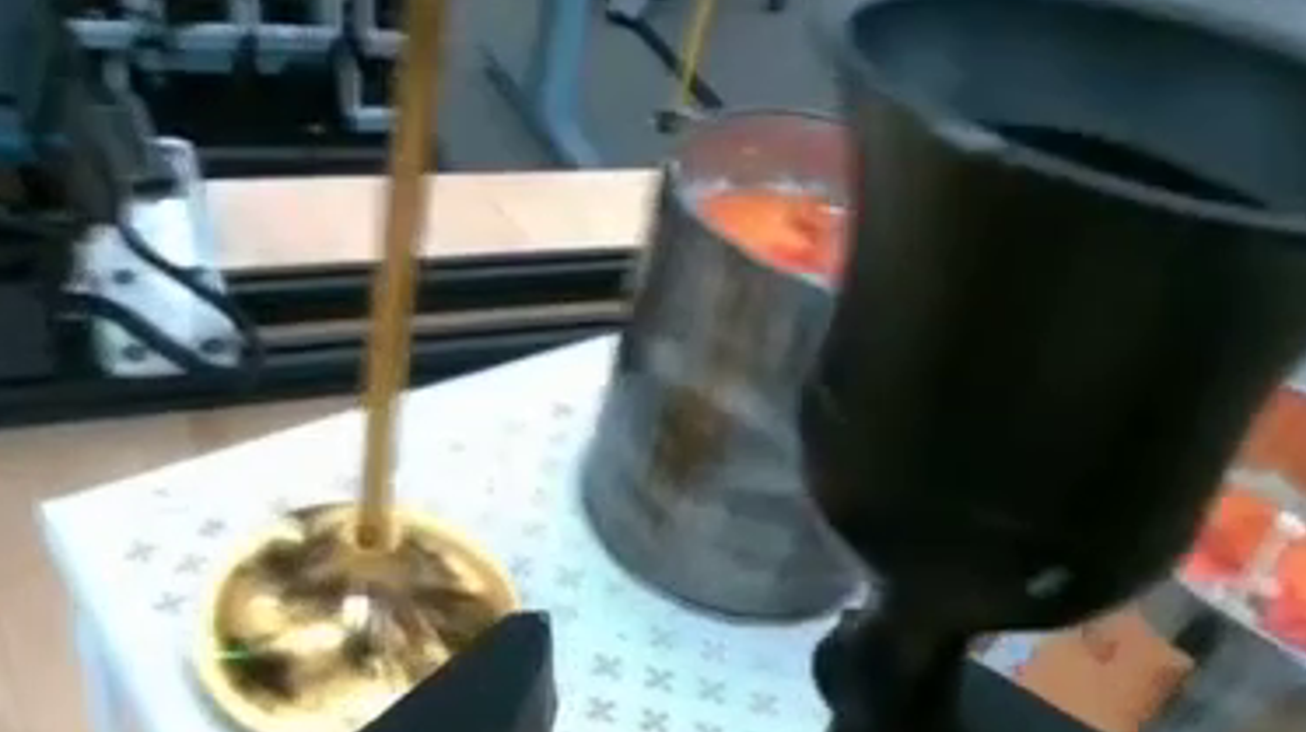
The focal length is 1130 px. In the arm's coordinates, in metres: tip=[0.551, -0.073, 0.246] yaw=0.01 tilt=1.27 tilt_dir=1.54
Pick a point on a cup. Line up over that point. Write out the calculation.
Cup: at (1139, 243)
Spot straight below the gripper: (689, 652)
Error right in the image ≈ 0.010 m
Error up in the image ≈ -0.024 m, after correcting for the viewing angle (in raw pixels, the point is above the landing spot)
Image right, in the arm's axes = (cos(yaw), sin(yaw)) = (cos(0.01), sin(0.01)) = (1.000, 0.010)
Image up, in the arm's axes = (-sin(yaw), cos(yaw)) = (-0.010, 1.000)
Move = error right * image right + error up * image up = 0.010 * (1.000, 0.010) + (-0.024) * (-0.010, 1.000) = (0.010, -0.024) m
New position = tip + move = (0.551, -0.073) + (0.010, -0.024) = (0.561, -0.097) m
Distance to move = sqrt(0.010^2 + (-0.024)^2) = 0.026 m
Already lined up (within 0.02 m)? 0.026 >= 0.02, so no
